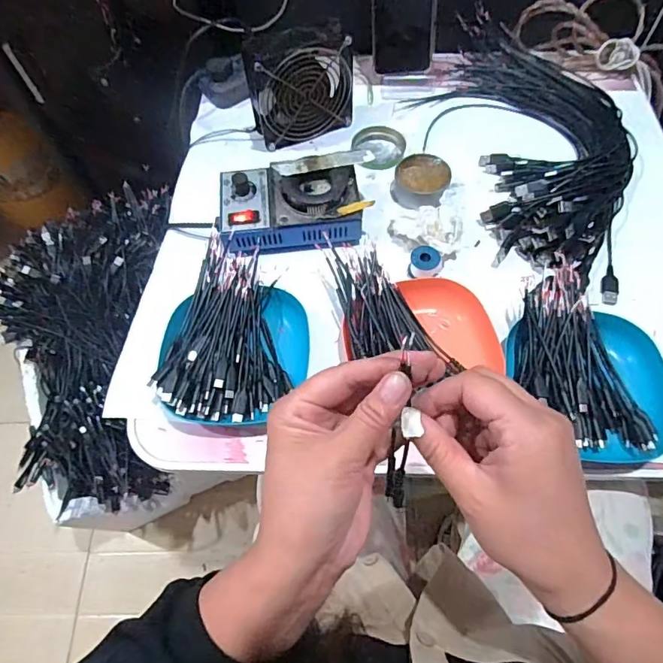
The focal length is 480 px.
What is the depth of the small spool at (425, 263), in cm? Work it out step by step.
Edge pixels: (409, 262), (443, 262)
True span ≈ 3.5 cm
Span in pixels = 443 − 409 = 34 px
Distance from the camera = focal length × true span / span in pixels = 480 × 3.5 / 34 = 49.4 cm
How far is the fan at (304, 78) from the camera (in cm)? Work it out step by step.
Edge pixels: (292, 28), (314, 138)
True span ≈ 13.4 cm
Span in pixels = √((314 − 292)² + (138 − 28)²) = 112 px
Distance from the camera = focal length × true span / span in pixels = 480 × 13.4 / 112 = 57.4 cm
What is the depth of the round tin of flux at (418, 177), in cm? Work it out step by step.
Edge pixels: (392, 181), (450, 181)
True span ≈ 6.7 cm
Span in pixels = 450 − 392 = 58 px
Distance from the camera = focal length × true span / span in pixels = 480 × 6.7 / 58 = 55.4 cm
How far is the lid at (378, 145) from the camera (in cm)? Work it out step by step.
Edge pixels: (350, 147), (405, 147)
True span ≈ 6.9 cm
Span in pixels = 405 − 350 = 55 px
Distance from the camera = focal length × true span / span in pixels = 480 × 6.9 / 55 = 60.2 cm
